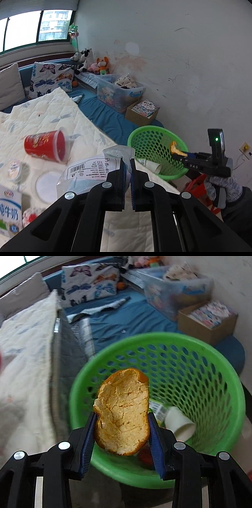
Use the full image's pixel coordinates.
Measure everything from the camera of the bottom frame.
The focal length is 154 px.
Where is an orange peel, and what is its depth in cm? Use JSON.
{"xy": [123, 413], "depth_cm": 11.3}
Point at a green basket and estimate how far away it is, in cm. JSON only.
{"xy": [215, 363], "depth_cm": 23.9}
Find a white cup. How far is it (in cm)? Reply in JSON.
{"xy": [178, 422], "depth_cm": 34.3}
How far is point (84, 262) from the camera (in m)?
1.37
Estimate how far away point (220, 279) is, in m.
0.58
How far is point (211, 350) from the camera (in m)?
0.24
